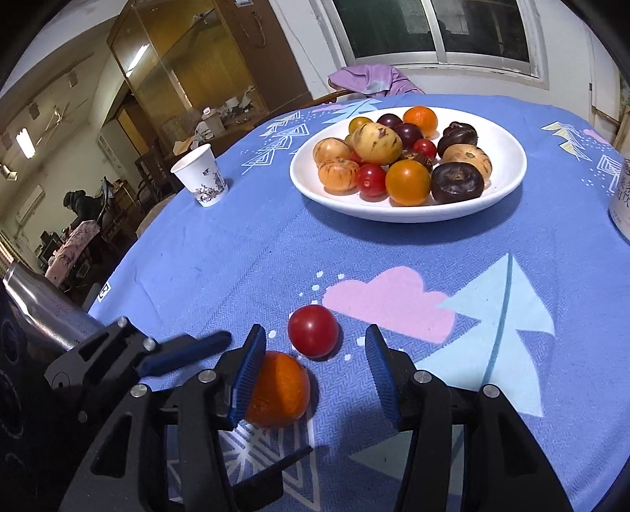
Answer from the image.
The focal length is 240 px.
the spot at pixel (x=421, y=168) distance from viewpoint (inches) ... 6.6
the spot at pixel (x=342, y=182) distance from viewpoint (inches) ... 8.6
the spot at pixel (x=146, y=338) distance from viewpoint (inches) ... 4.3
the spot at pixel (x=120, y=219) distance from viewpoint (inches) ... 103.0
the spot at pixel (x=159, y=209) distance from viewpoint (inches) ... 63.1
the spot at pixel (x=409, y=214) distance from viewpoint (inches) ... 5.9
